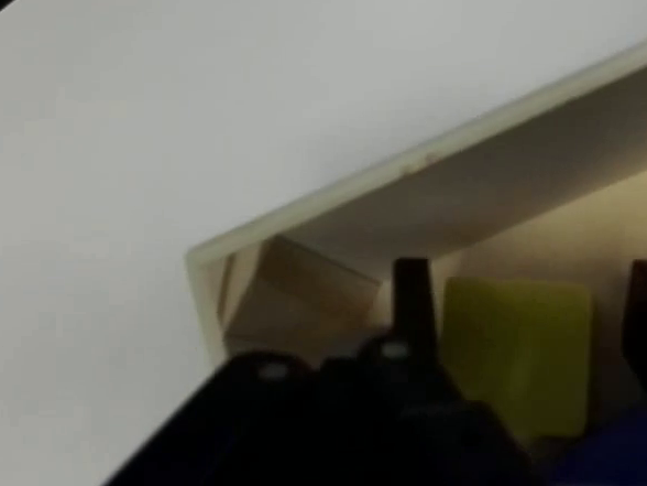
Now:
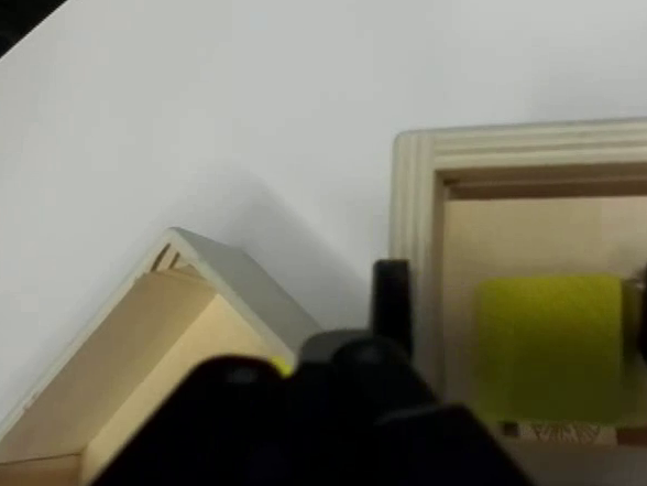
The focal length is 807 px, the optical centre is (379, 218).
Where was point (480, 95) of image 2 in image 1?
out of view
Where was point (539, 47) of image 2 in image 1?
out of view
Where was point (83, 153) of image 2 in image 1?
out of view
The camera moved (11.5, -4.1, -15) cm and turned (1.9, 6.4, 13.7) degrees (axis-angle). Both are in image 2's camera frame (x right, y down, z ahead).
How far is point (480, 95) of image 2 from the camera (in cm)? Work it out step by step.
Same point in image 1: out of view, so can't triangulate
Estimated depth: about 33.2 cm
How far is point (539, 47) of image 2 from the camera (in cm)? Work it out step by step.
Same point in image 1: out of view, so can't triangulate
Estimated depth: about 32.9 cm
